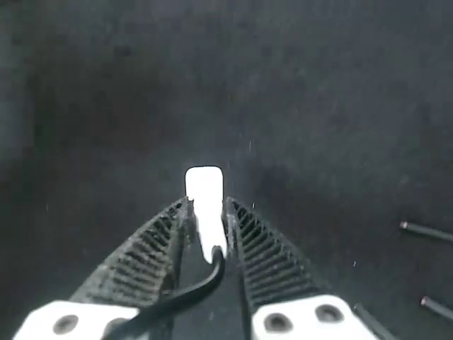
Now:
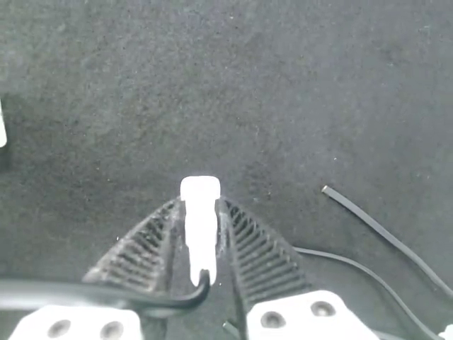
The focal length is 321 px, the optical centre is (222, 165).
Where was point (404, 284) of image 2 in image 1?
out of view
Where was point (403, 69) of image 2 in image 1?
out of view
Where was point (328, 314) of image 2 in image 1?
on the gripper
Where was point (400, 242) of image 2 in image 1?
out of view
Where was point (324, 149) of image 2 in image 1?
out of view
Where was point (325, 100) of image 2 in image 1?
out of view
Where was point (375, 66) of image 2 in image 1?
out of view
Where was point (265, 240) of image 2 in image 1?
on the gripper
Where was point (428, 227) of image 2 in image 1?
out of view
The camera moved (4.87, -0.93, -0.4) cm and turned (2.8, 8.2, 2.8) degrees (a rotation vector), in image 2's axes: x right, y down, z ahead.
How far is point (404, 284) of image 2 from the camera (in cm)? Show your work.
Match in image 1: out of view, so can't triangulate
Estimated depth ≈ 20.2 cm
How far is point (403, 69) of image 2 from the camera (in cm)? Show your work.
Match in image 1: out of view, so can't triangulate
Estimated depth ≈ 19.7 cm
